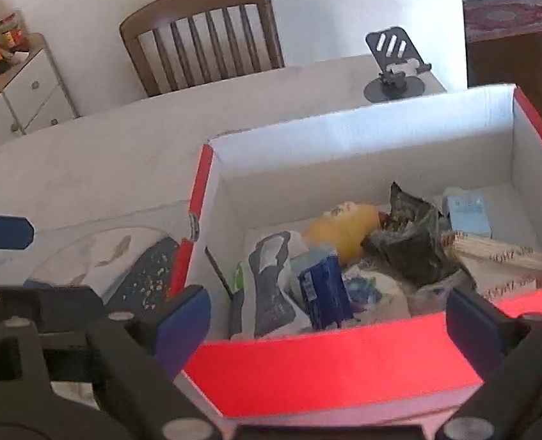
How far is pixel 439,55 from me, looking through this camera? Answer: Maybe 132.7 cm.
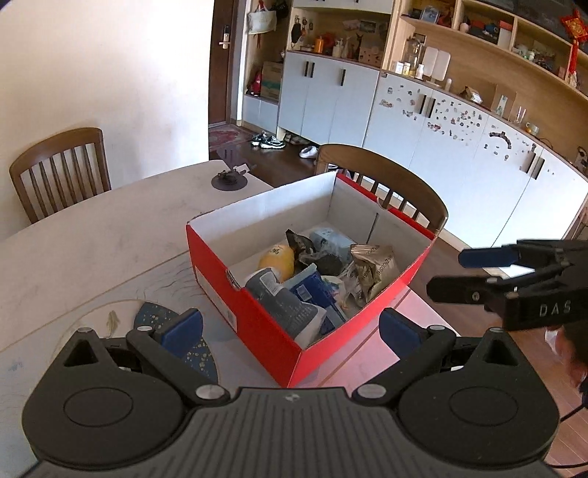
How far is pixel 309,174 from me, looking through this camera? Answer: Maybe 222.6 cm.
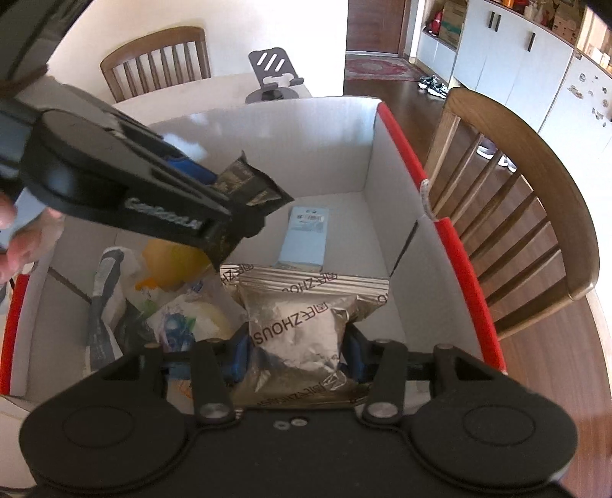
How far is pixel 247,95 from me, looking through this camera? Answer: Maybe 39.9 cm.
